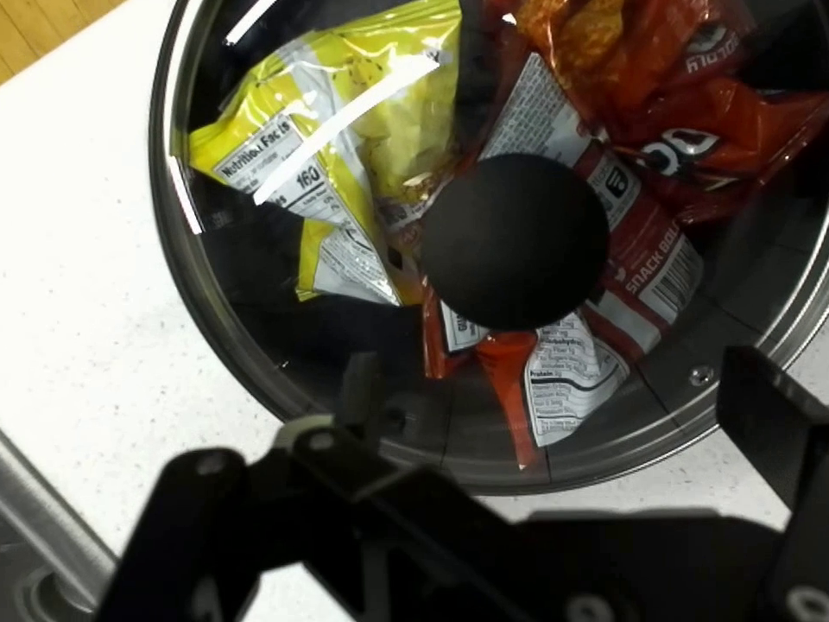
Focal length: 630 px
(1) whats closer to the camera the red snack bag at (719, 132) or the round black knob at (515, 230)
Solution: the round black knob
